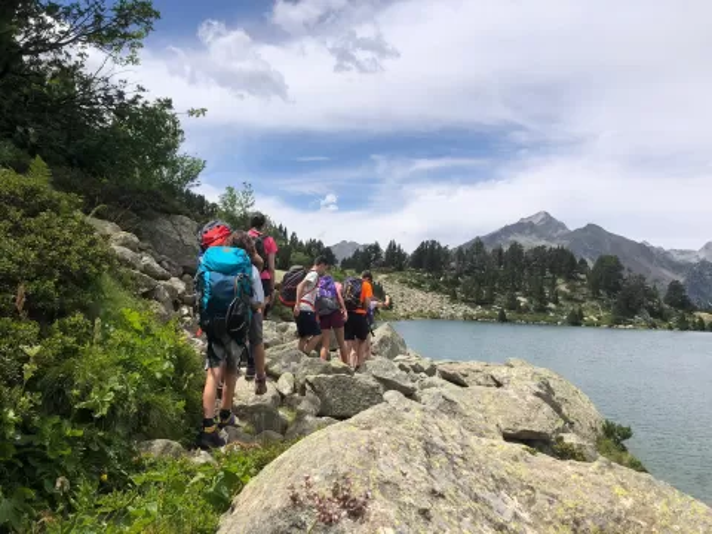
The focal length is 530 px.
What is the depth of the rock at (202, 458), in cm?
673.4
